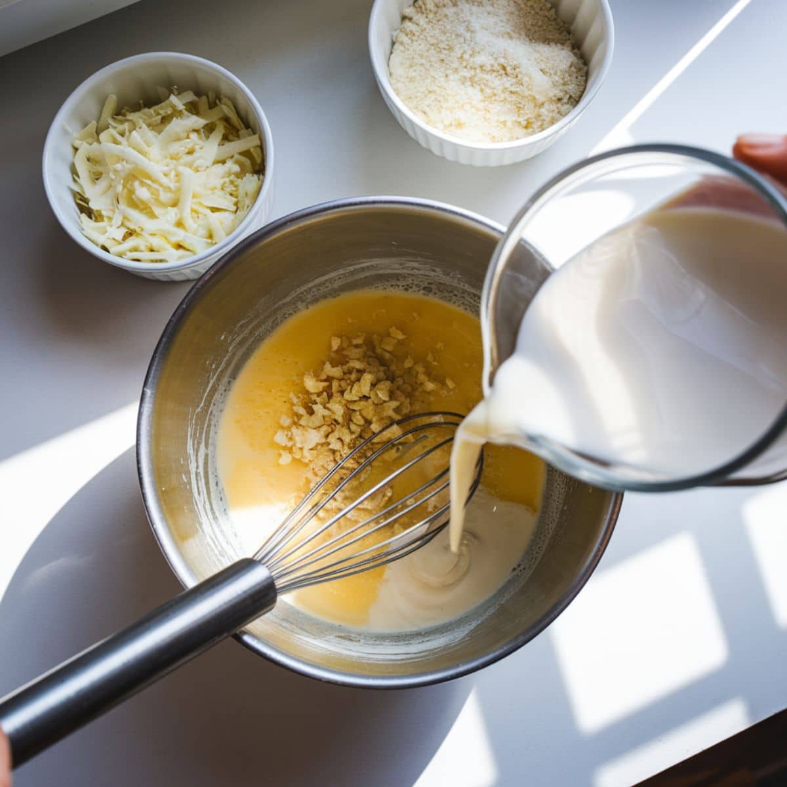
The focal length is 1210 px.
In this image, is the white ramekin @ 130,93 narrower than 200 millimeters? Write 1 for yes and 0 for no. 1
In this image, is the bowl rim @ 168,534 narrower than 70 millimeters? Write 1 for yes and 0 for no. 0
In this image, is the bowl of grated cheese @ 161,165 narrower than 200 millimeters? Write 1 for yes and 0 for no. 1
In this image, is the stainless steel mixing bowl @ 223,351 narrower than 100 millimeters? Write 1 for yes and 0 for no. 0
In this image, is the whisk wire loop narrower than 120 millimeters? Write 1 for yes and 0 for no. 1
